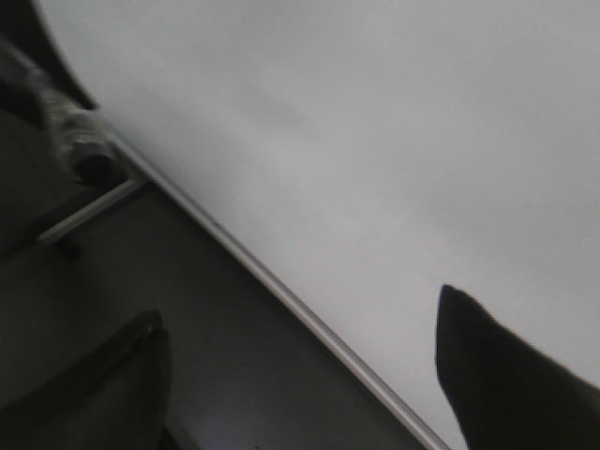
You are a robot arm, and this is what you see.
The gap between the jaw tips and the whiteboard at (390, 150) is about 27 centimeters.
